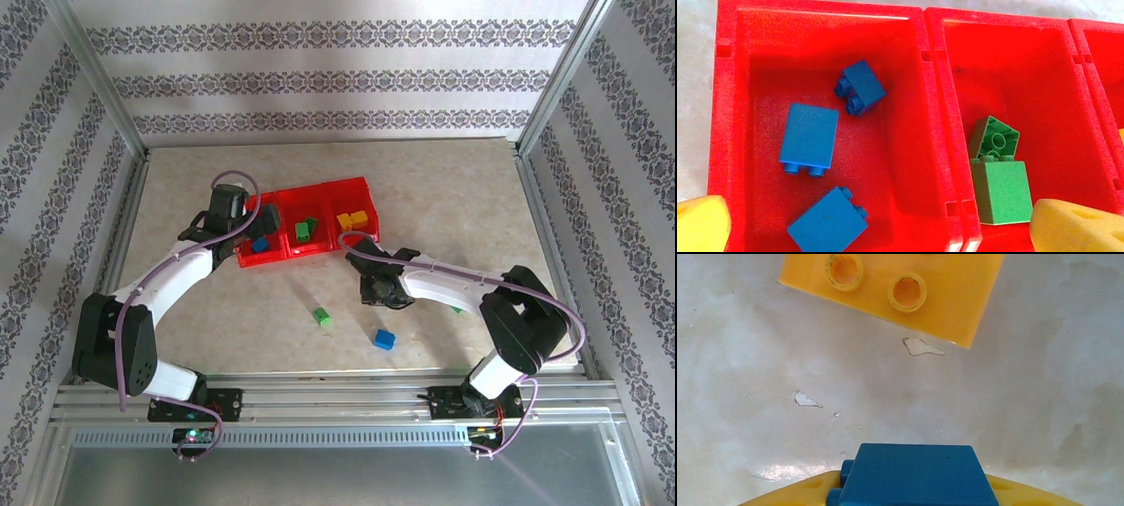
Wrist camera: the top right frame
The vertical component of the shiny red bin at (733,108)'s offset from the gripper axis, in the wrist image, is 6 millimetres up.
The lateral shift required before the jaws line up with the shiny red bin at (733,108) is 70 millimetres to the left.
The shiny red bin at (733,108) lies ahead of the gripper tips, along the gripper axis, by 59 millimetres.
